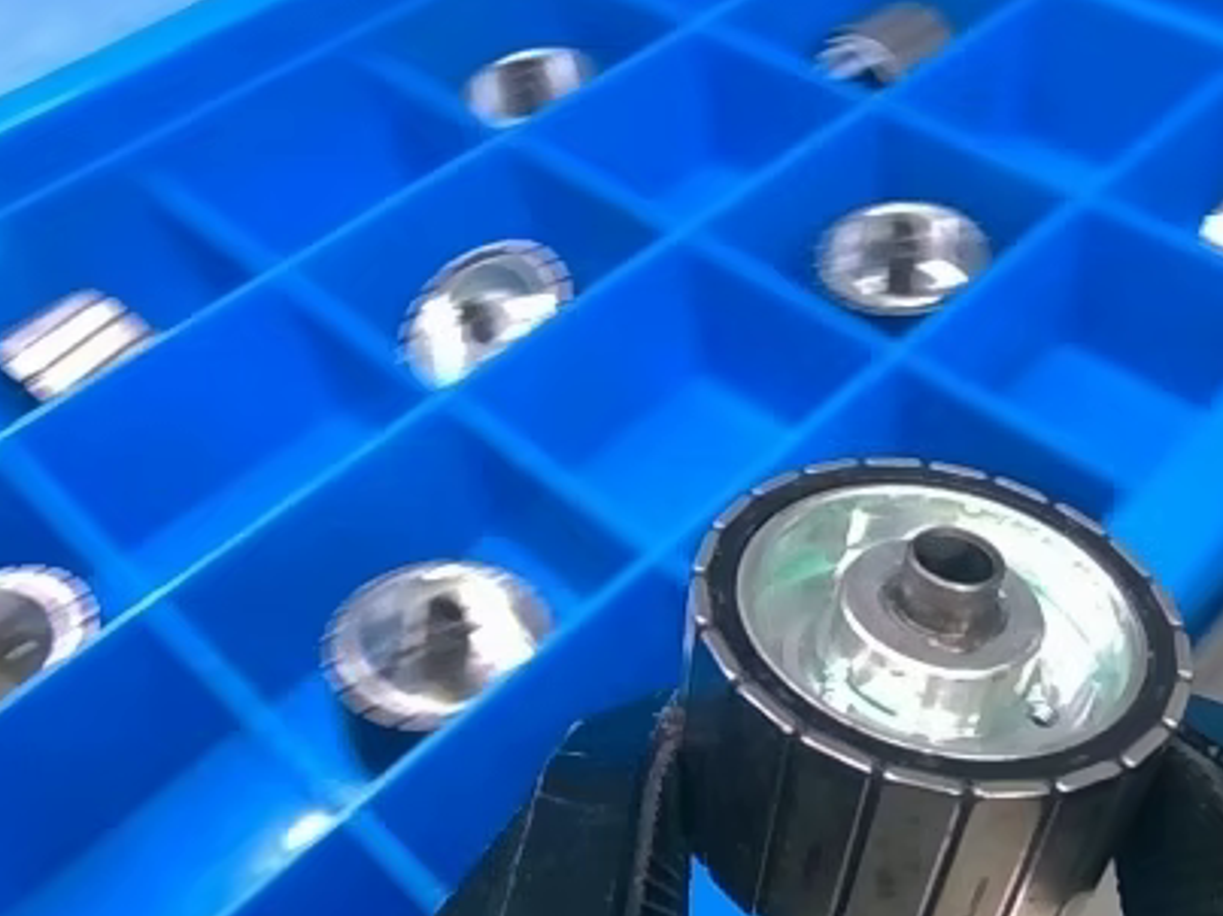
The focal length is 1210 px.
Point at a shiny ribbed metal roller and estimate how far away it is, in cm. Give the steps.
Position in the image: (939, 677)
Endpoints: (690, 606), (1123, 818)
Span in the image = √((1123 - 690)² + (818 - 606)²) = 482 px
Real span ≈ 3.3 cm
Depth = focal length × real span / span in the image = 1210 × 3.3 / 482 = 8.3 cm
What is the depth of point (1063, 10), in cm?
26.1
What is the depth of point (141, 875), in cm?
19.1
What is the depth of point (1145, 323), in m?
0.233
